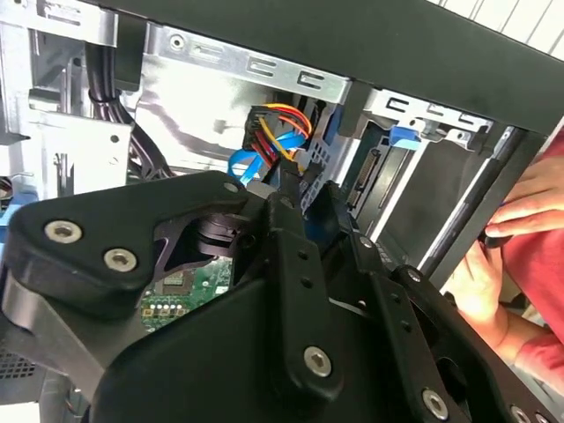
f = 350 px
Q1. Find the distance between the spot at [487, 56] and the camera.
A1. About 0.160 m

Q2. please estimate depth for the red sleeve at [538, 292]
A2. About 0.659 m

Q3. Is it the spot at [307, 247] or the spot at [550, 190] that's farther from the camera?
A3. The spot at [550, 190]

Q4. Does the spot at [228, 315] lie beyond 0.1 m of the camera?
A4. No

